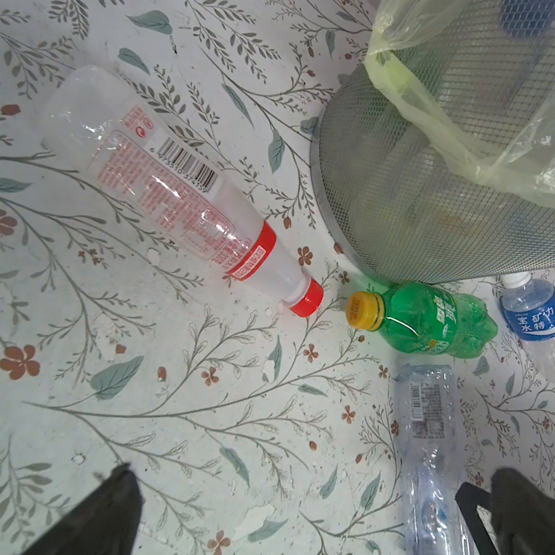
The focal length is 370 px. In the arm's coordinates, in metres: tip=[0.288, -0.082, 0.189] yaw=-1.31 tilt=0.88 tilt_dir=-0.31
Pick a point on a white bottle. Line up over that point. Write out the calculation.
White bottle: pixel (102, 127)
Spot straight below the gripper: (171, 419)
Error right in the image ≈ -0.060 m
Error up in the image ≈ 0.145 m
Image right, in the arm's axes = (cos(yaw), sin(yaw)) = (cos(-1.31), sin(-1.31)) = (0.258, -0.966)
Image up, in the arm's axes = (-sin(yaw), cos(yaw)) = (0.966, 0.258)
Move = error right × image right + error up × image up = -0.060 × (0.258, -0.966) + 0.145 × (0.966, 0.258) = (0.125, 0.095) m
Target = tip + move = (0.288, -0.082) + (0.125, 0.095) = (0.413, 0.013) m
Distance to move = √(0.125² + 0.095²) = 0.157 m
Lined up before the move (within 0.02 m)? 0.157 ≥ 0.02, so no
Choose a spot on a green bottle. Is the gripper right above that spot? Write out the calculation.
Green bottle: pixel (430, 321)
Spot straight below the gripper: (171, 419)
Error right in the image ≈ 0.194 m
Error up in the image ≈ 0.067 m
Image right, in the arm's axes = (cos(yaw), sin(yaw)) = (cos(-1.31), sin(-1.31)) = (0.258, -0.966)
Image up, in the arm's axes = (-sin(yaw), cos(yaw)) = (0.966, 0.258)
Move = error right × image right + error up × image up = 0.194 × (0.258, -0.966) + 0.067 × (0.966, 0.258) = (0.115, -0.170) m
Target = tip + move = (0.288, -0.082) + (0.115, -0.170) = (0.403, -0.252) m
Distance to move = √(0.115² + (-0.170)²) = 0.205 m
Lined up (within 0.02 m)? 0.205 ≥ 0.02, so no
